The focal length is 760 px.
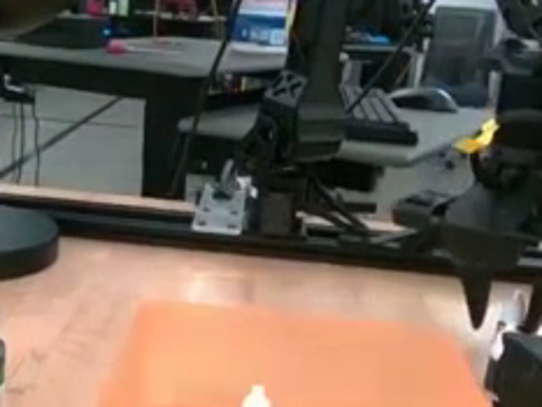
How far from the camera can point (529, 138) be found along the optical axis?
532 mm

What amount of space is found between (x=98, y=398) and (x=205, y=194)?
0.42 meters

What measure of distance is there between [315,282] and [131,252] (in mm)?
178

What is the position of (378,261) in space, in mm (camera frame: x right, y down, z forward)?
(102, 58, 765)

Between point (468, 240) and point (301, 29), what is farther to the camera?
point (301, 29)

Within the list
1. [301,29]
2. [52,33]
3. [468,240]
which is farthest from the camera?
[52,33]

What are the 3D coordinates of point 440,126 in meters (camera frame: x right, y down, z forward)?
(0.259, -0.119, 1.234)

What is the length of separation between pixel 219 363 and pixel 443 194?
0.810ft

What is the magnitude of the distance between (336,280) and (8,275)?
0.987ft

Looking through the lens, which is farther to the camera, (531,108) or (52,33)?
(52,33)

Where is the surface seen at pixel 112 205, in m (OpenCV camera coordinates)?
(-0.176, 0.003, 0.815)

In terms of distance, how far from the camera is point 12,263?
627 mm

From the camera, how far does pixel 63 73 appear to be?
121.1 cm

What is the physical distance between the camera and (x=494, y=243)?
1.696 ft

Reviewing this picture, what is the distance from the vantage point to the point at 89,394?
464 mm

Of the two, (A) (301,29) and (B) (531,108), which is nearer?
(B) (531,108)

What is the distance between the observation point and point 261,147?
29.91 inches

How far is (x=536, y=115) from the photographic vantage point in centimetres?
52.6

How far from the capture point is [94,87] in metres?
1.19

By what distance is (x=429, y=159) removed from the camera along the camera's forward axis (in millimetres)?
1037

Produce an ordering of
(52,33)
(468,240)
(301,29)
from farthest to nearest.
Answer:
1. (52,33)
2. (301,29)
3. (468,240)

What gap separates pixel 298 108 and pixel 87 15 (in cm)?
73.6

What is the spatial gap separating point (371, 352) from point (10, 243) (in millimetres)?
344
